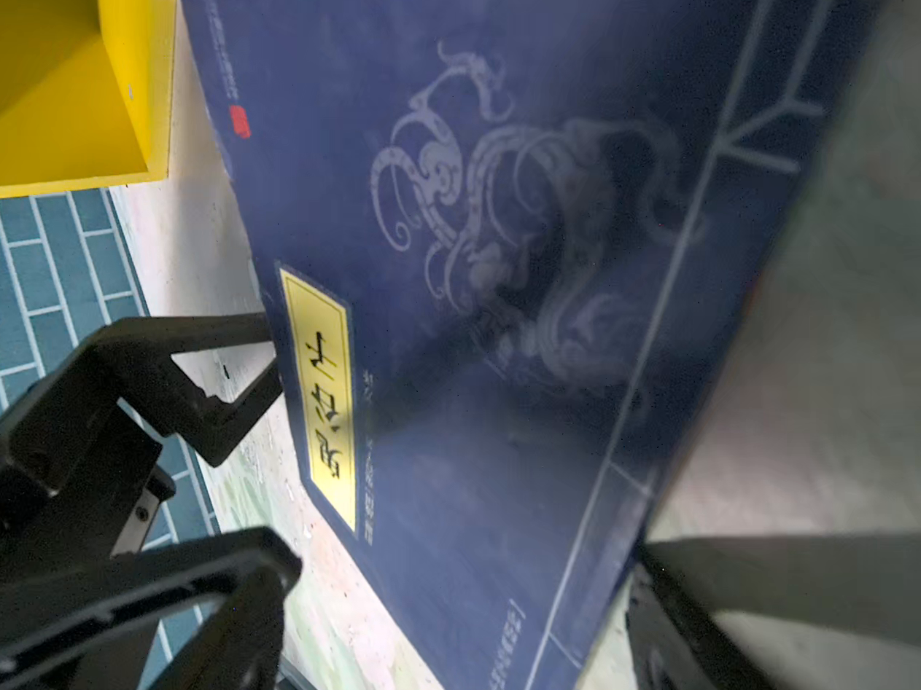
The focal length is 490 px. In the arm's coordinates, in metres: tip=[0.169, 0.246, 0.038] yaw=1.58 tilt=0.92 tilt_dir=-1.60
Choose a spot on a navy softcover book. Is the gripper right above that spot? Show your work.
Navy softcover book: at (521, 130)
Going straight down, the gripper lands at: (531, 525)
Offset right in the image ≈ -0.004 m
Offset up in the image ≈ 0.077 m
Image right, in the arm's axes = (cos(yaw), sin(yaw)) = (cos(1.58), sin(1.58)) = (-0.009, 1.000)
Image up, in the arm's axes = (-sin(yaw), cos(yaw)) = (-1.000, -0.009)
Move = offset right × image right + offset up × image up = -0.004 × (-0.009, 1.000) + 0.077 × (-1.000, -0.009) = (-0.077, -0.005) m
Goal = tip + move = (0.169, 0.246) + (-0.077, -0.005) = (0.092, 0.241) m
Length of the move = √((-0.077)² + (-0.005)²) = 0.077 m
Lined up (within 0.02 m)? 0.077 ≥ 0.02, so no
